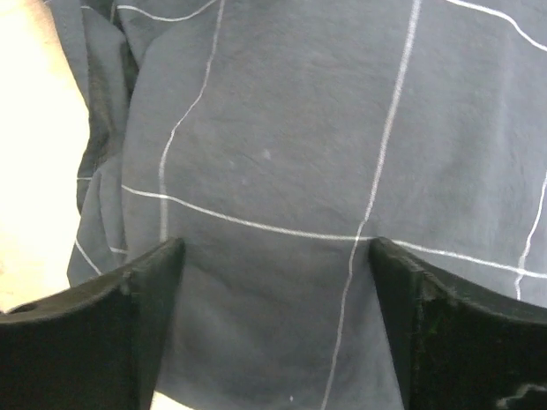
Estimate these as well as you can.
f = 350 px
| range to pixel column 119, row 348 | 91 millimeters |
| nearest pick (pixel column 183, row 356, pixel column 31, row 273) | Pixel column 183, row 356 |
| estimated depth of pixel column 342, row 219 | 128 millimeters |
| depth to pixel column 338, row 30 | 128 millimeters |
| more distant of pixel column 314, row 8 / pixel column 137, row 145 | Pixel column 137, row 145 |
